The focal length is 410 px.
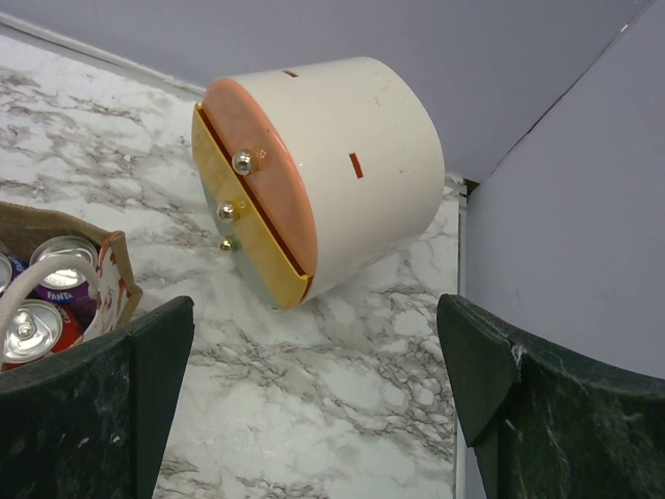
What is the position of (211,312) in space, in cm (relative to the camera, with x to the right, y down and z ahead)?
(-15.0, 7.4, 49.9)

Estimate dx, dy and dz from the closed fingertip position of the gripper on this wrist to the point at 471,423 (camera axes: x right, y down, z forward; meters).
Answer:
(0.046, 0.031, -0.033)

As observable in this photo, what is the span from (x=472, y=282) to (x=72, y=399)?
659 millimetres

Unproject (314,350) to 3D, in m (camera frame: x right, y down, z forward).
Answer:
(-0.025, 0.125, 0.513)

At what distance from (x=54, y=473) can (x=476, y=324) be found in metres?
0.099

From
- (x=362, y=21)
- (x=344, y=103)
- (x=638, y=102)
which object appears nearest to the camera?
(x=344, y=103)

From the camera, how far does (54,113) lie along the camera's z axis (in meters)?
0.564

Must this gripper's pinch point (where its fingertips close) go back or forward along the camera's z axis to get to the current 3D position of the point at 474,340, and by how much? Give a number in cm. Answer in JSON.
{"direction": "back", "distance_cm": 3.8}

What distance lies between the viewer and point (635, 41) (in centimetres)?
47.7

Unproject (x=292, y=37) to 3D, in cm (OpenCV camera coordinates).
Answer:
(-6.0, -30.6, 58.3)

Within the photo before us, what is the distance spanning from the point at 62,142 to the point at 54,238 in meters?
0.248

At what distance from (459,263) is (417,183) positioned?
1.035 feet

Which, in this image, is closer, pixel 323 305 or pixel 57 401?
pixel 57 401

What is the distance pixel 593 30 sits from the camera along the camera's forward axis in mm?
510

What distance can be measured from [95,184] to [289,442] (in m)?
0.408

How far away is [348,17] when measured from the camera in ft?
1.792

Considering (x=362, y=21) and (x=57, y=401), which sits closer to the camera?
(x=57, y=401)

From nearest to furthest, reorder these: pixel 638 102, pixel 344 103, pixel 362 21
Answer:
pixel 344 103 < pixel 638 102 < pixel 362 21

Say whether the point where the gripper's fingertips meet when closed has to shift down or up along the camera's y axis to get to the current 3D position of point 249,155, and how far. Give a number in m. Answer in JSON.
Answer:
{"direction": "up", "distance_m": 0.101}

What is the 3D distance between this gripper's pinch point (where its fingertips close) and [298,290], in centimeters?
22.9

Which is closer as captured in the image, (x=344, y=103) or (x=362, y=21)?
(x=344, y=103)

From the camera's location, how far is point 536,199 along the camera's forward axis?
57.8 cm

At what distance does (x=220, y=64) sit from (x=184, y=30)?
6.7 cm

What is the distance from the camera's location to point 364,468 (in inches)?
18.34

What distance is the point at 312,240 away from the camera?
33.8 centimetres

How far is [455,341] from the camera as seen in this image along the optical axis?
0.421ft

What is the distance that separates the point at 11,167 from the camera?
51.1cm
